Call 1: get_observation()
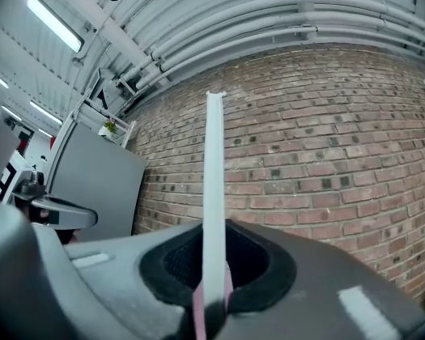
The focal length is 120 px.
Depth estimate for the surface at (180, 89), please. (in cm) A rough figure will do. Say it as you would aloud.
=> one hundred twelve centimetres
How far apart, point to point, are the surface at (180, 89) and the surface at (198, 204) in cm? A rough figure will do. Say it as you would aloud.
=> one hundred eighteen centimetres
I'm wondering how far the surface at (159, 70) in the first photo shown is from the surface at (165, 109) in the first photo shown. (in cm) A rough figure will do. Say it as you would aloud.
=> forty-seven centimetres
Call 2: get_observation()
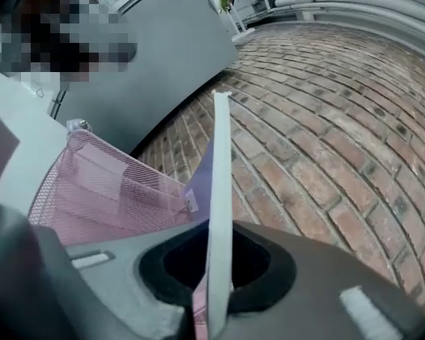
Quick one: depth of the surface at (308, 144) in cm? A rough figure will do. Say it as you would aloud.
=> twenty-four centimetres
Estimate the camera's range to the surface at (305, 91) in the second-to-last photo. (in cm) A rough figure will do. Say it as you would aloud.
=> forty-nine centimetres
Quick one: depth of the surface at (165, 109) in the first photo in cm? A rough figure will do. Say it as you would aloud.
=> one hundred ten centimetres
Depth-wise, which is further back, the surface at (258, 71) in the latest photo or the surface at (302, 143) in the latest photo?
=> the surface at (258, 71) in the latest photo
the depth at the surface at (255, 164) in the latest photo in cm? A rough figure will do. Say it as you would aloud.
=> thirty centimetres
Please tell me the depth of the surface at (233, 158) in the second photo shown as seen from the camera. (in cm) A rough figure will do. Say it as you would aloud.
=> thirty-four centimetres
